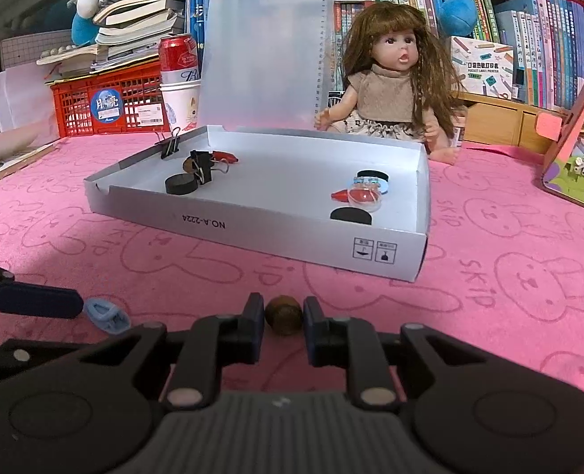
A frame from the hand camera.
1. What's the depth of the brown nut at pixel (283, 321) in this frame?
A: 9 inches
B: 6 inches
B
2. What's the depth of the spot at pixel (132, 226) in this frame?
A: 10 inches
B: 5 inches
A
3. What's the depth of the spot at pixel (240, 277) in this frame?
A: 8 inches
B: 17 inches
A
